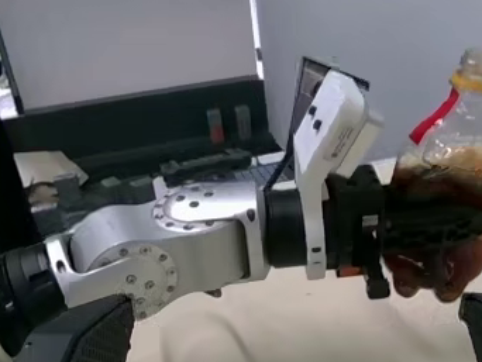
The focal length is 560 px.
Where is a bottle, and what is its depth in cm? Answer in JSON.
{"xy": [461, 161], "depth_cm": 28.6}
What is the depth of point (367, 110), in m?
0.266
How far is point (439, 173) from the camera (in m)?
0.291
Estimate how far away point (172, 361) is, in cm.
42.0
